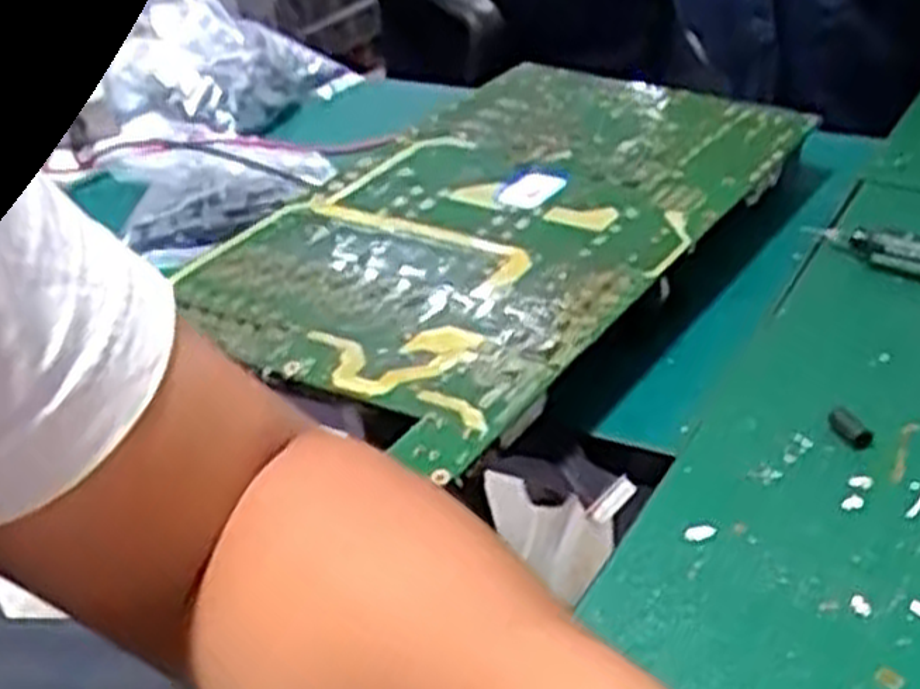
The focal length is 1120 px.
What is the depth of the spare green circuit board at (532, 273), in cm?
53.8
